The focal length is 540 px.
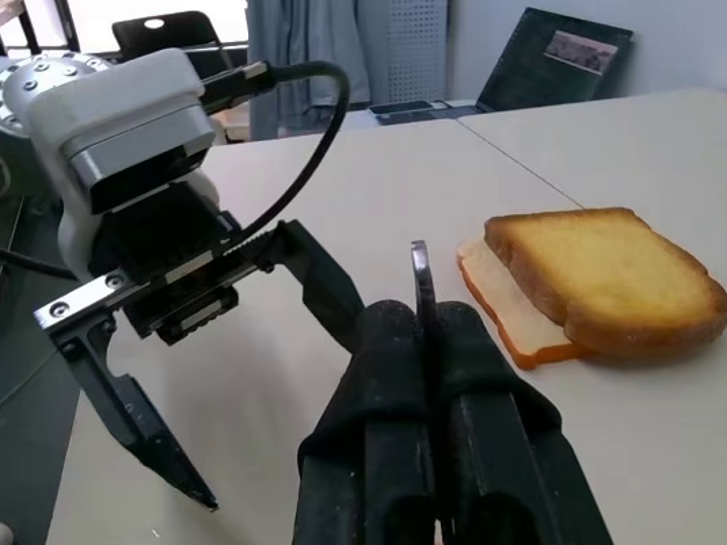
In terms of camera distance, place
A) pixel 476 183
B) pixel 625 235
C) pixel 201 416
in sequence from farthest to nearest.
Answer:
1. pixel 476 183
2. pixel 625 235
3. pixel 201 416

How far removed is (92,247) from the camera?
8.26 inches

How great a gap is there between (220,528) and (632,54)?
96.4 cm

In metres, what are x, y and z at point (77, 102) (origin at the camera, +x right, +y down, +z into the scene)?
(-0.076, -0.045, 0.141)

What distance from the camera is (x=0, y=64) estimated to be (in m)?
0.241

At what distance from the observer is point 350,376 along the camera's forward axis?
7.4 cm

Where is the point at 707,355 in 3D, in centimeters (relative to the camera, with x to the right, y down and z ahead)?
(19.8, 4.8, 30.4)

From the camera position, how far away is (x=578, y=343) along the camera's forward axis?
0.295 meters

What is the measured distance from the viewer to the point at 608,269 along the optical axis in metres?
0.327

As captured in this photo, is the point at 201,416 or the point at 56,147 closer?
the point at 56,147

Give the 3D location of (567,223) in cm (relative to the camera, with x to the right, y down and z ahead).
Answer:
(14.4, -3.5, 37.7)

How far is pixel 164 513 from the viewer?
0.755 feet

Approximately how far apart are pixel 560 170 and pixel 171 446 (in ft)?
1.551

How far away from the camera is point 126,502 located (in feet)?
0.771

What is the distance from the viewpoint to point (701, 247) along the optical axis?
0.404m

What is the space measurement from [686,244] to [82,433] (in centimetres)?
42.7

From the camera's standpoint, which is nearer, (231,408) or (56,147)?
(56,147)

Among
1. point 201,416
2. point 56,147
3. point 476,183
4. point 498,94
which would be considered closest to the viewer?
point 56,147

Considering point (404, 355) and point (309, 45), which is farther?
point (309, 45)

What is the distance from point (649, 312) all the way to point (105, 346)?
269 millimetres

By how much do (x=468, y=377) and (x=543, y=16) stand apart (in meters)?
1.170

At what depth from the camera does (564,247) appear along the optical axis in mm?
349

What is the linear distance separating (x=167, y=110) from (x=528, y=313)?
24.1 centimetres
